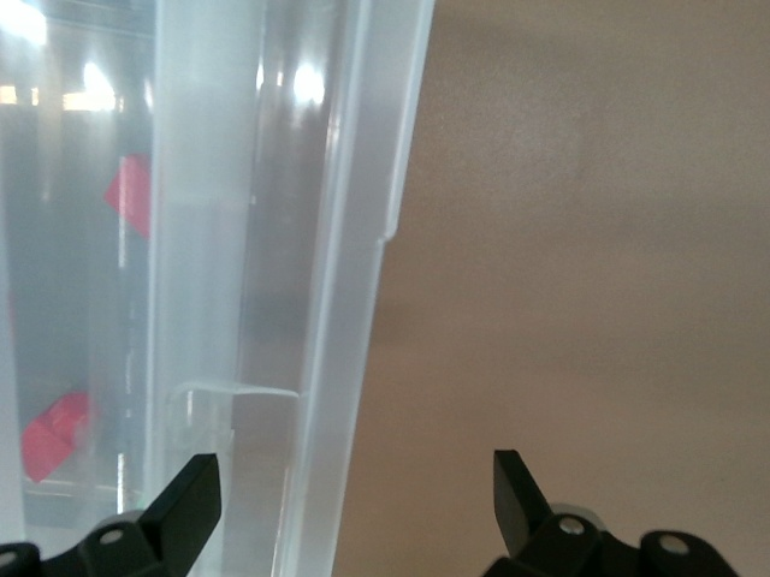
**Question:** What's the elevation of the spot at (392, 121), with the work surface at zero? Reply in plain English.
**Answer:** It's 4.5 inches up.

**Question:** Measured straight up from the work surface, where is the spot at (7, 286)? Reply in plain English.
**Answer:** Its height is 0.7 inches.

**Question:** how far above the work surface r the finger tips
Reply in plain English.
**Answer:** I'd estimate 6.0 inches.

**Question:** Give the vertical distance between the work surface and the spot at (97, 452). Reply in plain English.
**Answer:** It's 1.0 inches up.

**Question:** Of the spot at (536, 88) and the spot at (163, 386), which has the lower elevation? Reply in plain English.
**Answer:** The spot at (536, 88) is lower.

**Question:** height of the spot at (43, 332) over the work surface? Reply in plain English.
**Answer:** It's 0.7 inches up.

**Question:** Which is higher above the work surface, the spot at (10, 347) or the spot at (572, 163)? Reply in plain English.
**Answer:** It's the spot at (10, 347).

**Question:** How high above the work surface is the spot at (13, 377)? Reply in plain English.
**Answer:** It's 0.9 inches up.

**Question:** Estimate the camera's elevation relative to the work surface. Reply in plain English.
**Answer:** It's 11.5 inches up.

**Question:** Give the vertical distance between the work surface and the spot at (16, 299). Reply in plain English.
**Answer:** Its height is 0.7 inches.

